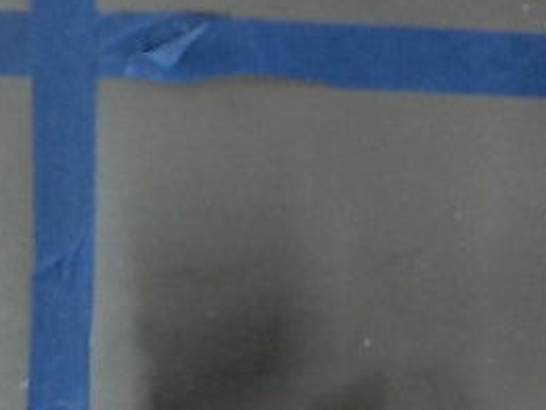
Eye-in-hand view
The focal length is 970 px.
How far back from the lens is the surface at column 287, row 53?
6.1 inches
Between the surface at column 42, row 145 and the surface at column 254, row 222, how far is it?
1.4 inches
If you stretched a string from the surface at column 287, row 53 straight to the surface at column 74, row 371, how long would it be?
2.5 inches
What's the distance between the surface at column 327, row 116 and the surface at column 239, row 352?
1.7 inches
How far does the surface at column 42, row 145 lie from the point of view of this shot?
6.1 inches
how far away is the surface at column 327, row 116 from the camera in this shot
6.2 inches
Need depth of the surface at column 450, row 128 from the camera.
6.2 inches
